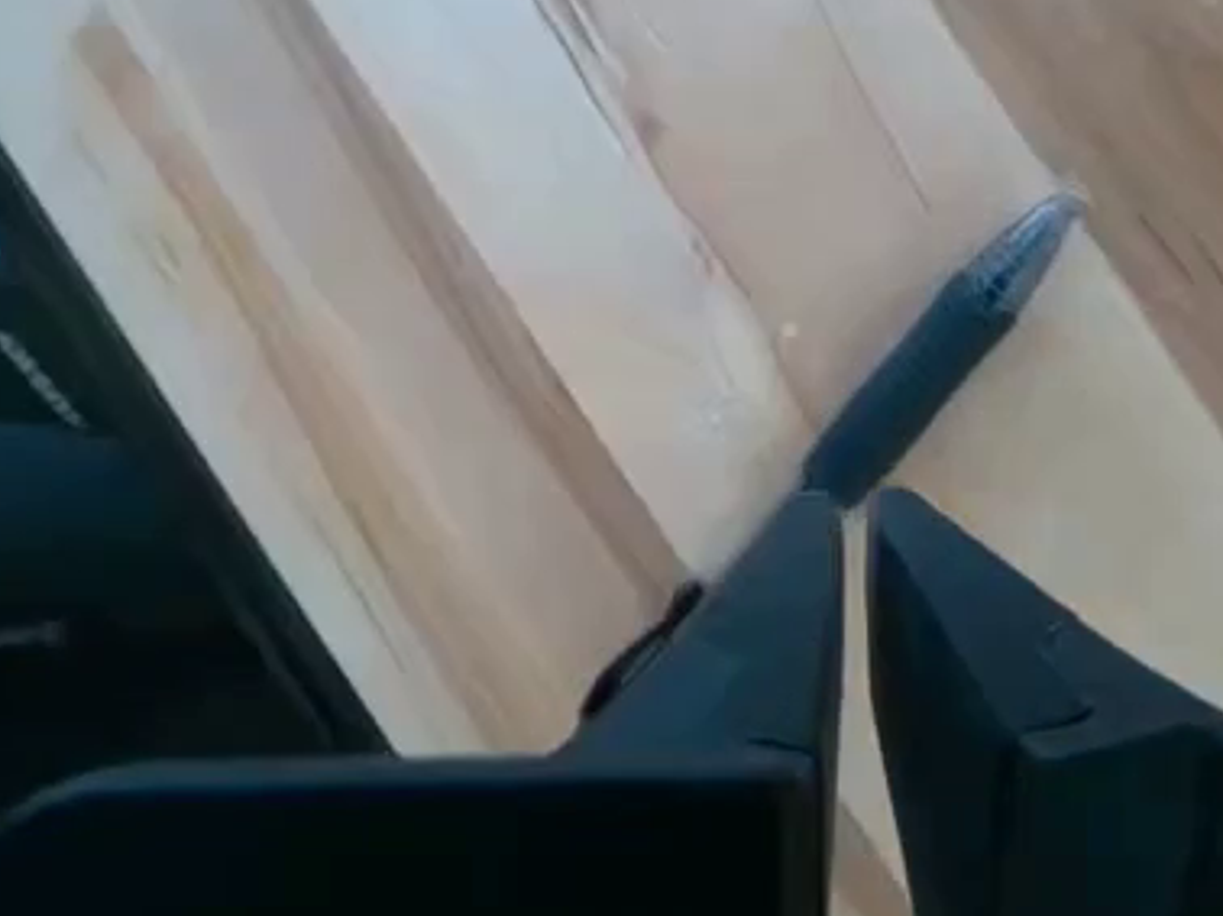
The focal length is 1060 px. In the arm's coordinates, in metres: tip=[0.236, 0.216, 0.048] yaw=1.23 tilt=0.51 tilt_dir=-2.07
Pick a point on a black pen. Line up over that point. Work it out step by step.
Black pen: at (965, 322)
Going straight down, the gripper lands at: (994, 396)
Offset right in the image ≈ -0.004 m
Offset up in the image ≈ 0.011 m
Image right, in the arm's axes = (cos(yaw), sin(yaw)) = (cos(1.23), sin(1.23)) = (0.334, 0.942)
Image up, in the arm's axes = (-sin(yaw), cos(yaw)) = (-0.942, 0.334)
Move = offset right × image right + offset up × image up = -0.004 × (0.334, 0.942) + 0.011 × (-0.942, 0.334) = (-0.012, 0.000) m
Target = tip + move = (0.236, 0.216) + (-0.012, 0.000) = (0.224, 0.216) m
Length of the move = √((-0.012)² + 0.000²) = 0.012 m
Lined up before the move (within 0.02 m)? 0.012 < 0.02, so yes
